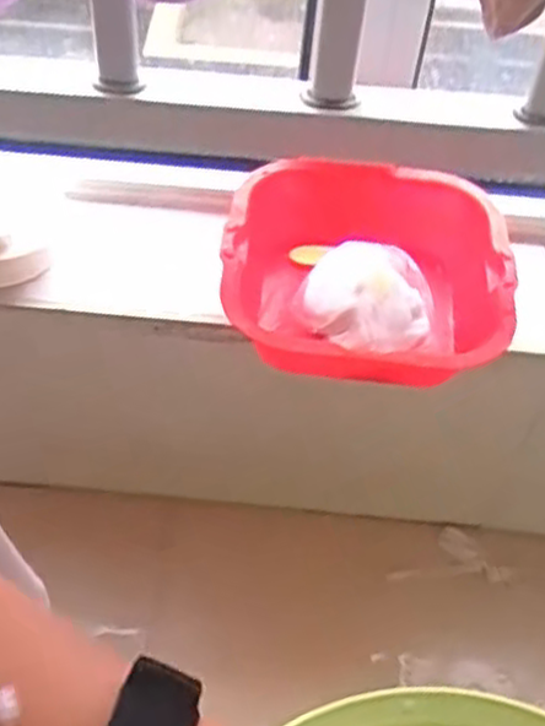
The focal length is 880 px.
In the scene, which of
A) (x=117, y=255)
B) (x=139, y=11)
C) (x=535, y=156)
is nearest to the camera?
(x=139, y=11)

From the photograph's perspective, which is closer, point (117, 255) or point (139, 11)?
point (139, 11)

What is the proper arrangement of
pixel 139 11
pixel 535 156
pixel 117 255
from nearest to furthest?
pixel 139 11 → pixel 535 156 → pixel 117 255

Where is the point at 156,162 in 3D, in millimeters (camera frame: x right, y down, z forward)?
(-89, -151, 688)

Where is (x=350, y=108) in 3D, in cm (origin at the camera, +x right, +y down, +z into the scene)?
(4.5, -14.7, 53.4)

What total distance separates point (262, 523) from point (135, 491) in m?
0.115

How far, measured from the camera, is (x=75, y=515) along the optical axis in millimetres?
769

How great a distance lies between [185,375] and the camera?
2.147 ft

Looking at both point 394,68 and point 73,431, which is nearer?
point 394,68

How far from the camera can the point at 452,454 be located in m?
0.710

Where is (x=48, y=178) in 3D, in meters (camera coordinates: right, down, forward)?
(-0.173, -0.141, 0.688)

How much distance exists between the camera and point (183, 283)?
28.80 inches

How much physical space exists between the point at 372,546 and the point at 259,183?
0.323m

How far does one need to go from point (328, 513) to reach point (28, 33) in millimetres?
442

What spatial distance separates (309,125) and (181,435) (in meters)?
0.280

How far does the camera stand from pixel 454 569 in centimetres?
75.2

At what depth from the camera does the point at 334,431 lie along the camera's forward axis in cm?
69.5

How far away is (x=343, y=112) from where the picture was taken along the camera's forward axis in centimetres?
53.5

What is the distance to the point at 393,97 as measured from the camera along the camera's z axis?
0.549m

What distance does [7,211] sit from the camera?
0.701 metres

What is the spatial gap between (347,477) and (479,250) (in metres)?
0.223

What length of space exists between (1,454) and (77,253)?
18.4 cm

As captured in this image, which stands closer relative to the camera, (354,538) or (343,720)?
(343,720)
